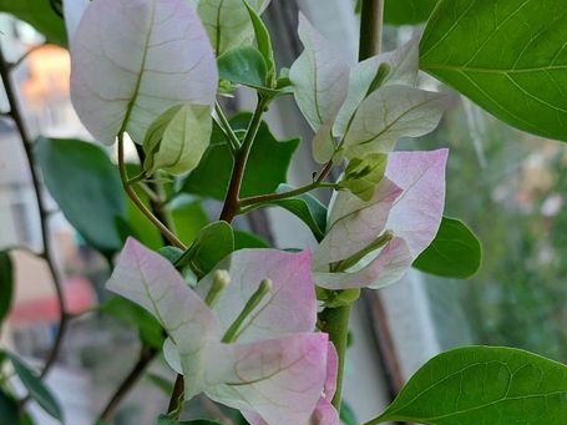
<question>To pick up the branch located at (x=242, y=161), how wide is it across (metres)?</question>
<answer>0.003 m.</answer>
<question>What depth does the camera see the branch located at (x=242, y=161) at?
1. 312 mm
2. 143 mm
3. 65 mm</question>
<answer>1</answer>
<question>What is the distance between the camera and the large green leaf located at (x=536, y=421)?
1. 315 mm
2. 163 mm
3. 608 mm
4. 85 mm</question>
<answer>1</answer>
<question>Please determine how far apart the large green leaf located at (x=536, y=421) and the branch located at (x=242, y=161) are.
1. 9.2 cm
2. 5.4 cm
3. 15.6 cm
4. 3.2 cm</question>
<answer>1</answer>
